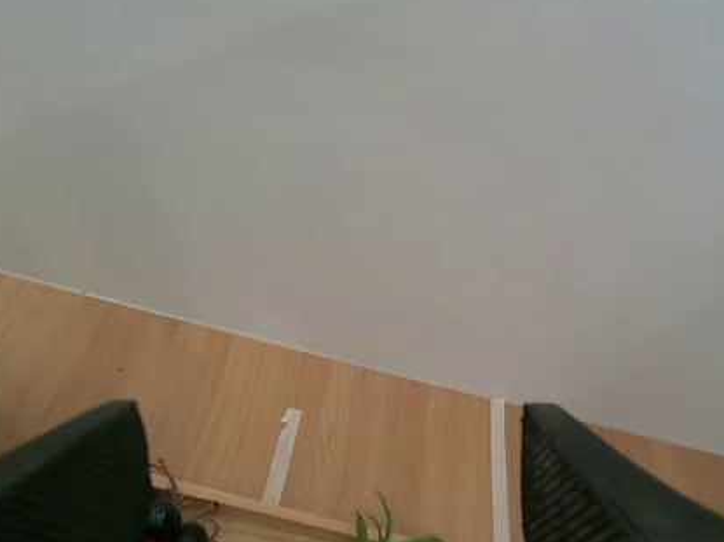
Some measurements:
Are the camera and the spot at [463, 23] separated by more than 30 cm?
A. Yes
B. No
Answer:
A
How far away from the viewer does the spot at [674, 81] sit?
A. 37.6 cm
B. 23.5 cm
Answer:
A
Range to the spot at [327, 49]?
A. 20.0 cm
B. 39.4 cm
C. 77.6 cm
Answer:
B
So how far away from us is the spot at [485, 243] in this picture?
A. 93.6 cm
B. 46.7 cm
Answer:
B
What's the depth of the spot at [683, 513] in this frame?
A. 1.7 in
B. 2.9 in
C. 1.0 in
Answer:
B
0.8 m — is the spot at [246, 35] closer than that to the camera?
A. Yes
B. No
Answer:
A
